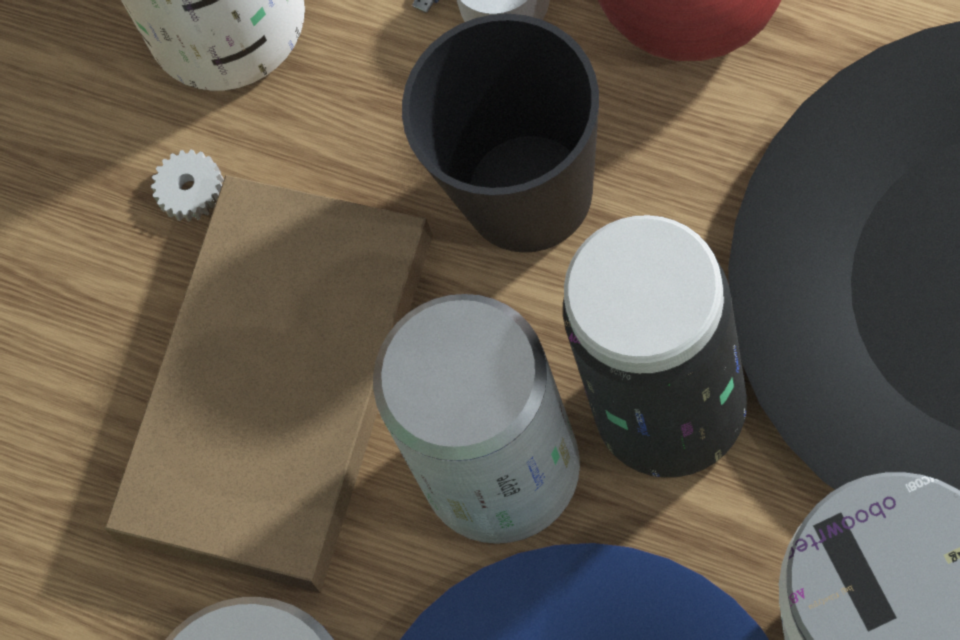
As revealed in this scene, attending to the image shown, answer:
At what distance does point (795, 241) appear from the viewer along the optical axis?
1119 mm

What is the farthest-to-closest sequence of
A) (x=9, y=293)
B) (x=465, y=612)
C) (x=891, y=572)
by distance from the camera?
1. (x=9, y=293)
2. (x=465, y=612)
3. (x=891, y=572)

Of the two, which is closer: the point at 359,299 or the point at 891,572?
the point at 891,572

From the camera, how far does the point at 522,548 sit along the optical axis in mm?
1101

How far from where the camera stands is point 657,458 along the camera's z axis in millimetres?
1073

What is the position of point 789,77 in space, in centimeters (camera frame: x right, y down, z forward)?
(13.4, -10.5, 115.8)

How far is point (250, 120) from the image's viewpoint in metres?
1.19

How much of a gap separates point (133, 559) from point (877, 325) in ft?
1.07

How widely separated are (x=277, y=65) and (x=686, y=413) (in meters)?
0.28

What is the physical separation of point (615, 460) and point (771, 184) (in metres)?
0.13

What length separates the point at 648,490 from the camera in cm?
110.2

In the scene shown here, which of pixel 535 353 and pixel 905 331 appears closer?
pixel 535 353

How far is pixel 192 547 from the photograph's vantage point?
1100 mm

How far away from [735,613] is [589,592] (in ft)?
0.20

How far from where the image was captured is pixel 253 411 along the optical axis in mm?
1117

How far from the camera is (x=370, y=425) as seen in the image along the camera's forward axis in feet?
3.69

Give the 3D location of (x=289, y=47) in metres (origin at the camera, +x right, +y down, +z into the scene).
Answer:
(-0.084, -0.121, 1.187)
